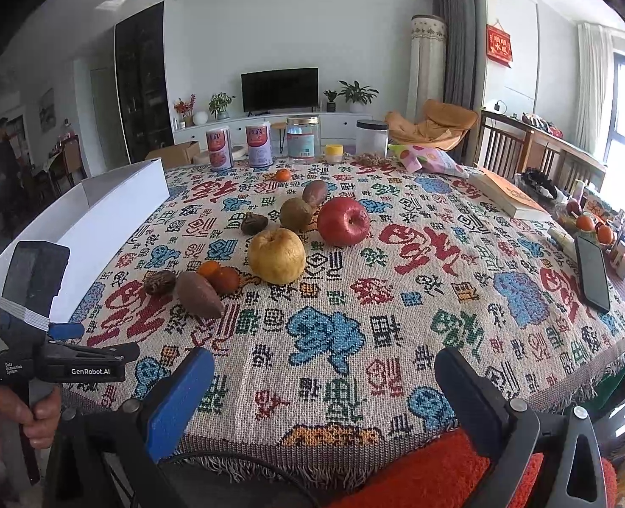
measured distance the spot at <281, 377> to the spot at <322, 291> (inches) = 4
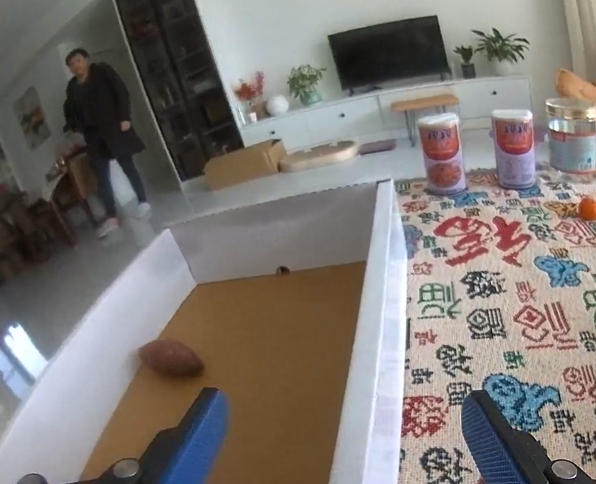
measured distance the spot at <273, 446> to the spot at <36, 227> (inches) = 179
